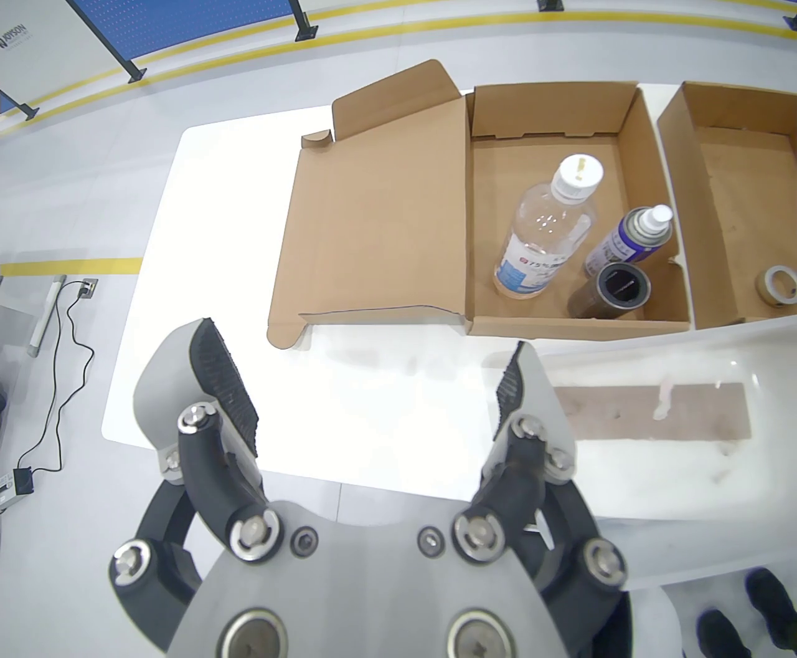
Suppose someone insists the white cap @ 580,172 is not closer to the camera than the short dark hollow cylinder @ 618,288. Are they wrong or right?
wrong
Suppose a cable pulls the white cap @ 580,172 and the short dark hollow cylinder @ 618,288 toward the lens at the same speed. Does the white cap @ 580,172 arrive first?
yes
